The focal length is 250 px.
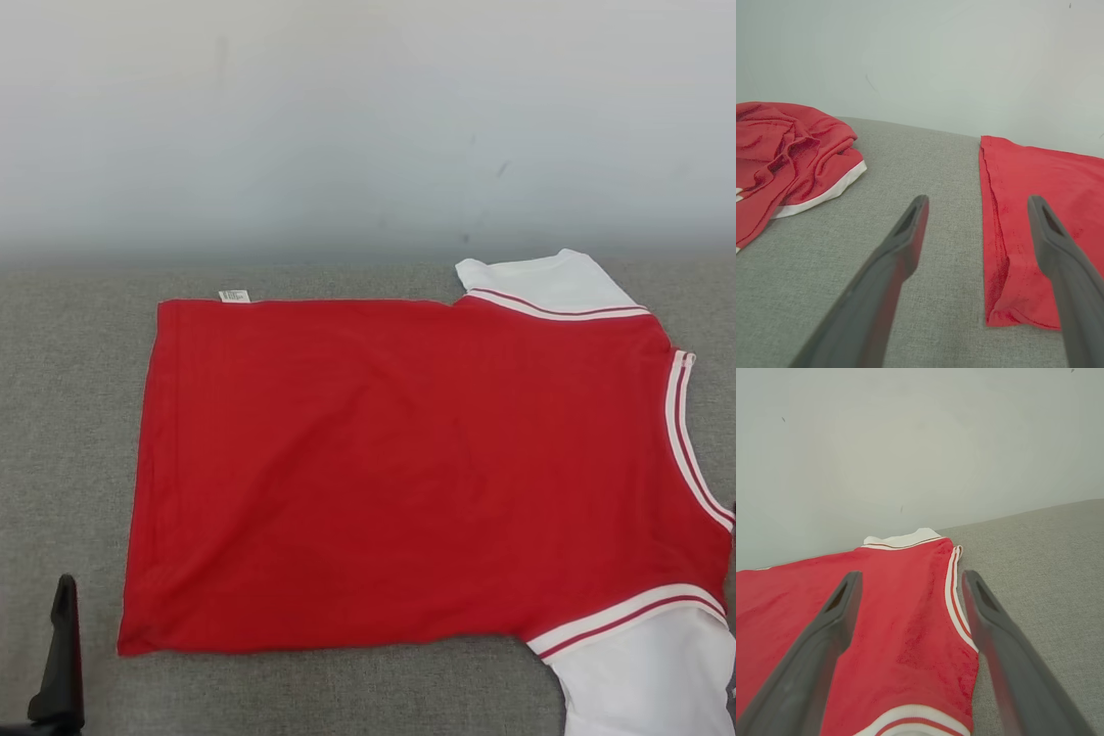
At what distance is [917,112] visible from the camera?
0.602 meters

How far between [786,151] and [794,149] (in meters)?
0.012

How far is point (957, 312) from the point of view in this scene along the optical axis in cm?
18.2

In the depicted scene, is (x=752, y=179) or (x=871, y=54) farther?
(x=871, y=54)

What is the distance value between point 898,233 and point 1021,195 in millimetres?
226

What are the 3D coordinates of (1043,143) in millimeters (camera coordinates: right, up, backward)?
(304, 102, -577)

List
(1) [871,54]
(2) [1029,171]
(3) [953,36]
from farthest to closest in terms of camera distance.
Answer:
(1) [871,54]
(3) [953,36]
(2) [1029,171]

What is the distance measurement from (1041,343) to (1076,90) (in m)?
0.531

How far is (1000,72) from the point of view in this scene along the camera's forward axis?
51.1cm

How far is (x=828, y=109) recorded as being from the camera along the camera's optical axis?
0.645 metres

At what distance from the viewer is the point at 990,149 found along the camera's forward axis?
1.208 ft

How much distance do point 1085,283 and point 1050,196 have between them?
0.790 feet

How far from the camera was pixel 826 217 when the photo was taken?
25.5cm

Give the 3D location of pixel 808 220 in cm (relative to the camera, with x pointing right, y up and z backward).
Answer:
(-9.9, -3.2, -25.2)

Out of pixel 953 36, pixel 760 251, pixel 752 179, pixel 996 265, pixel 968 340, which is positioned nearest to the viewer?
pixel 968 340

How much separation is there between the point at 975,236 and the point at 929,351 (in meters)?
0.099

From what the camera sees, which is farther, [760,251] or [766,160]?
[766,160]

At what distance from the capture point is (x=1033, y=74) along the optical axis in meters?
0.497

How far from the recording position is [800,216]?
25.7cm

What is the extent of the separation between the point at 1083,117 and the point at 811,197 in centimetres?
57.3

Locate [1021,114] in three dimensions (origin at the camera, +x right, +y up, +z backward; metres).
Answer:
(0.233, 0.163, -0.550)

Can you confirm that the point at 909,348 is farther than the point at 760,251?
No

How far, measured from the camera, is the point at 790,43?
0.577 m
